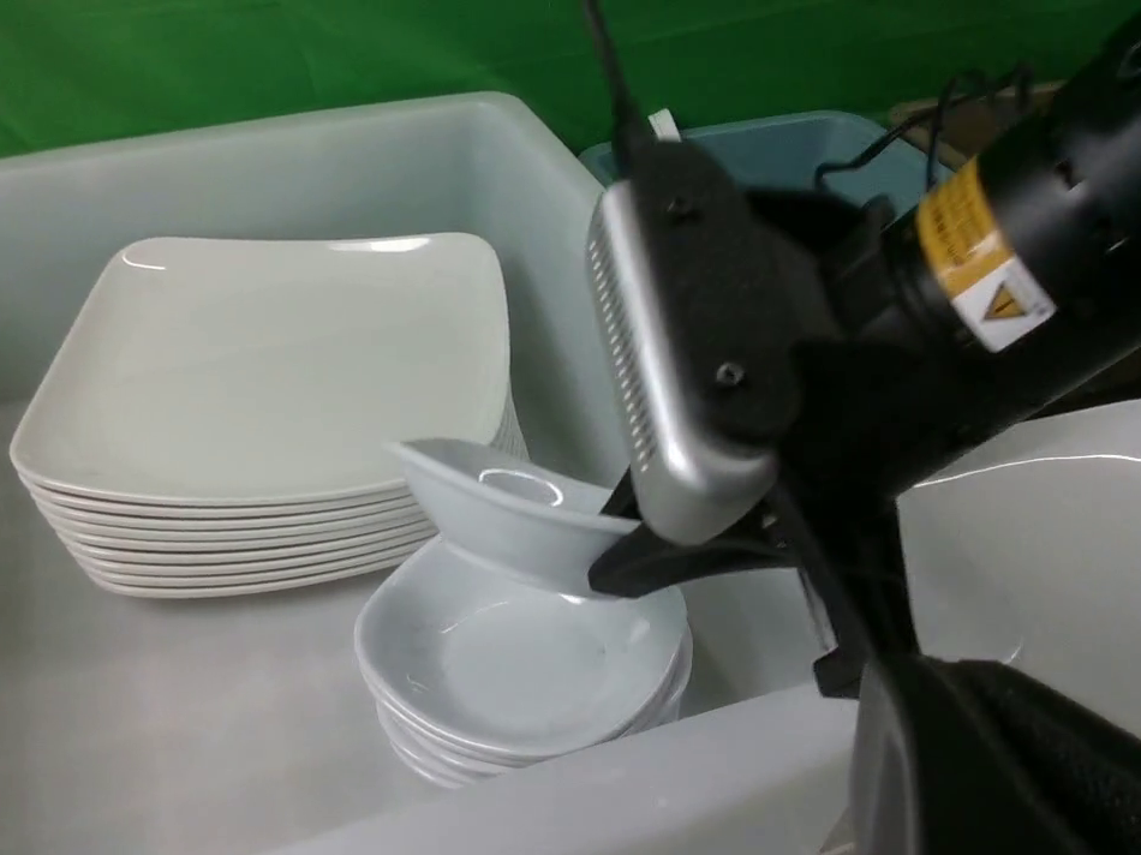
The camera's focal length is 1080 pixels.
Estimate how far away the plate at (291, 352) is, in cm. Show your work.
Actual span ≈ 24.3 cm
Edge pixels: (47, 373), (507, 367)
Span in pixels = √((507 − 47)² + (373 − 367)²) = 460 px
Distance from the camera = focal length × actual span ÷ span in pixels = 1080 × 24.3 ÷ 460 = 57.1 cm
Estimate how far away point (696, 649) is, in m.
0.53
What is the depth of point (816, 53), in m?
0.81
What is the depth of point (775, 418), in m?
0.23
